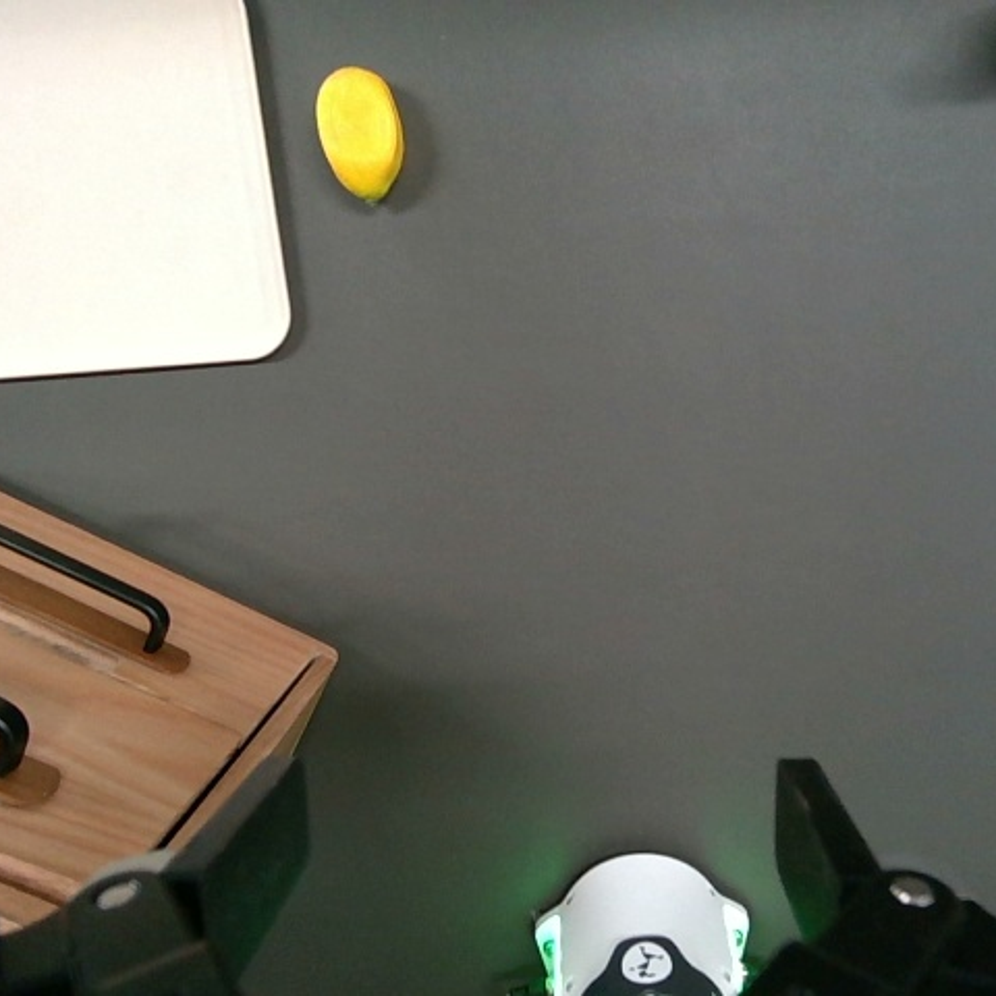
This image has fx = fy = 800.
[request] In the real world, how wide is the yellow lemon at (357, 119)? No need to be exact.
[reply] about 5 centimetres
